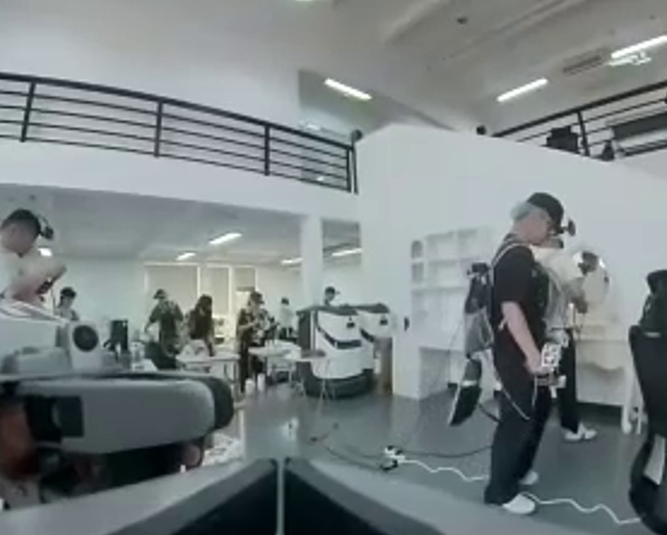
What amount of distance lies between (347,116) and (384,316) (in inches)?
133.57

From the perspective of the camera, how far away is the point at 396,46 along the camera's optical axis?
19.418 feet

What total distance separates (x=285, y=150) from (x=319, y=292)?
207.4 cm

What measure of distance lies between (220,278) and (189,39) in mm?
3386

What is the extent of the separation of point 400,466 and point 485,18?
20.613 feet

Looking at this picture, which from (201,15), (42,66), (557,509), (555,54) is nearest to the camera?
(557,509)

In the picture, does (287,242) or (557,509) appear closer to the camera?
(557,509)

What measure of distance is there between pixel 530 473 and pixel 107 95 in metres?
5.341

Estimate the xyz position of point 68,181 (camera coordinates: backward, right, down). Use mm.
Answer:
(-3217, -2809, -953)

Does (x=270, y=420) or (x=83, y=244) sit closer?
(x=270, y=420)

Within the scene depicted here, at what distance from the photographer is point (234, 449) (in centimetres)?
153.8

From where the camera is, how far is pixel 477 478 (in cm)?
213.8

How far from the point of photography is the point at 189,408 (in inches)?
5.53

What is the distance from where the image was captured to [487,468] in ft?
7.380

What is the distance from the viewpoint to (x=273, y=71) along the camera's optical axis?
190.47 inches

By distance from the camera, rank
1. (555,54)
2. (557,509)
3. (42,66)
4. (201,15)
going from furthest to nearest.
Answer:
(555,54), (201,15), (42,66), (557,509)

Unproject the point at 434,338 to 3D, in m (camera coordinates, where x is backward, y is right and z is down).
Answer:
(-4.186, 1.203, 0.831)

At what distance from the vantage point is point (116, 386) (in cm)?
13.8

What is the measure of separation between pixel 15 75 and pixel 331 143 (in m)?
4.298

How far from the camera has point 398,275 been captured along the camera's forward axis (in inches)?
185.08

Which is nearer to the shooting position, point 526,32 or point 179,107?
point 179,107

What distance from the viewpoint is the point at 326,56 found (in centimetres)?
525.3

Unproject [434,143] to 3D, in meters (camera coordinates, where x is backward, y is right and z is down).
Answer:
(-4.485, 1.307, -1.582)
